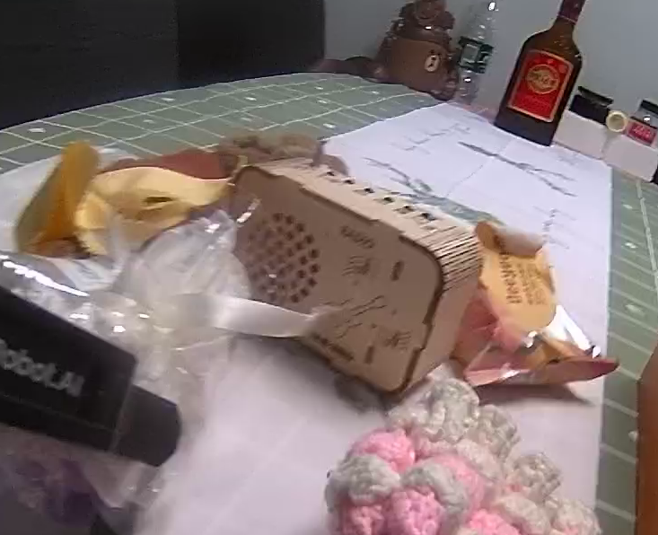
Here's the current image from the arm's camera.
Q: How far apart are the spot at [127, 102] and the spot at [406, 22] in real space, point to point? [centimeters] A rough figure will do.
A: About 61 cm.
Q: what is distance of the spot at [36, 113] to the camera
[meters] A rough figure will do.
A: About 0.55 m.
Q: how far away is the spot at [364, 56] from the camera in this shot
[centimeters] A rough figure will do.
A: About 112 cm.
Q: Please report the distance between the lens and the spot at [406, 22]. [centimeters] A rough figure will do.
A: About 108 cm.
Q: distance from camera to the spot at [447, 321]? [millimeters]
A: About 272 mm.
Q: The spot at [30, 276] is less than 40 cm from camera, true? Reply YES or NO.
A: YES.
